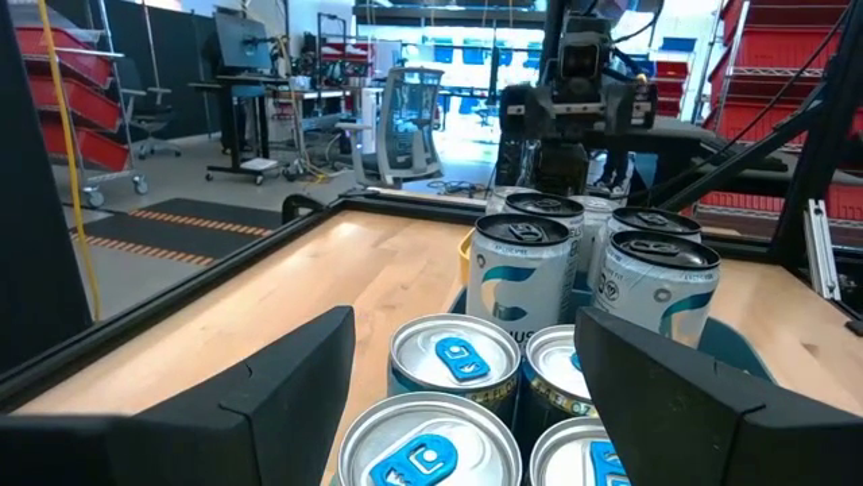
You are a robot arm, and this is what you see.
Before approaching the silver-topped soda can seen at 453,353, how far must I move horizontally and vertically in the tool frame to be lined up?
left 0.3 cm; down 4.0 cm

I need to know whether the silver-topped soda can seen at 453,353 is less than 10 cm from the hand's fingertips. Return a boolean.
true

